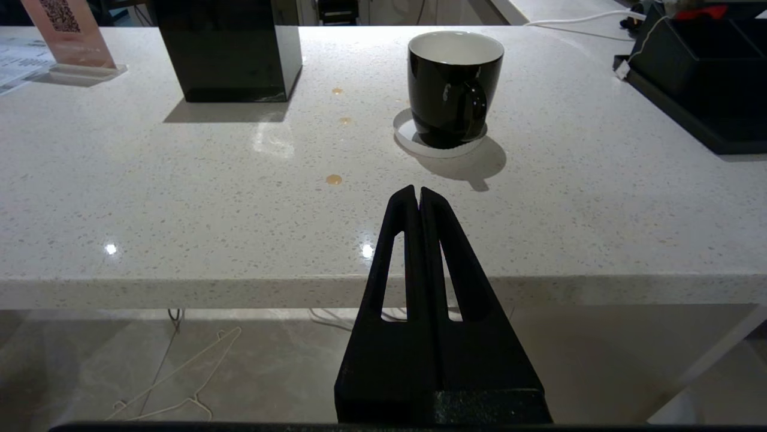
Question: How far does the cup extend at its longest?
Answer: 12.1 centimetres

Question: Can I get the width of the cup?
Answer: 8.3 centimetres

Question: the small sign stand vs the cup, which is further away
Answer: the small sign stand

